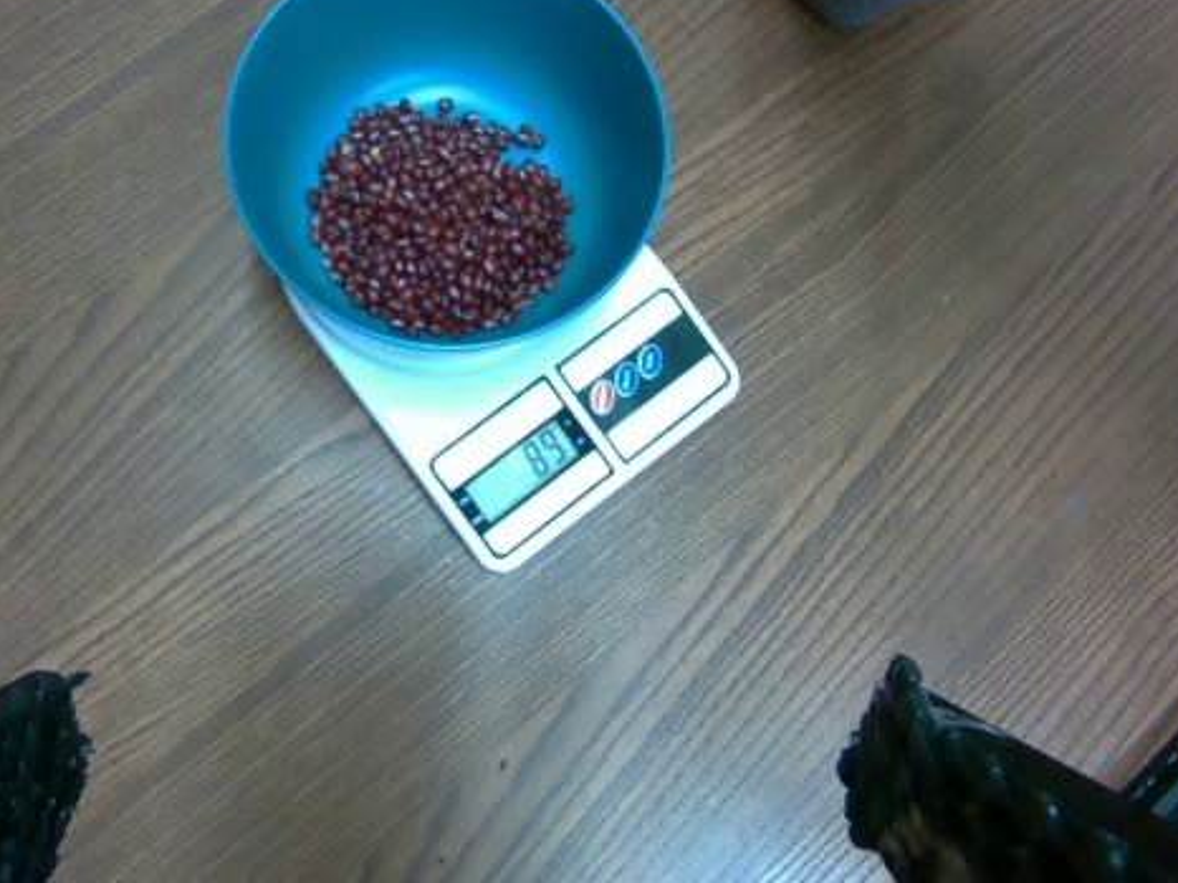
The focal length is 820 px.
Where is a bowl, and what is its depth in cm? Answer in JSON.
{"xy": [511, 44], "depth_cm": 35.8}
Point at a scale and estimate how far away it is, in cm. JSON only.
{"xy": [527, 423], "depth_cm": 37.5}
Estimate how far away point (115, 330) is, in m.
0.390
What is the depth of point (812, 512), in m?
0.398
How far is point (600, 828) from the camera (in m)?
0.368
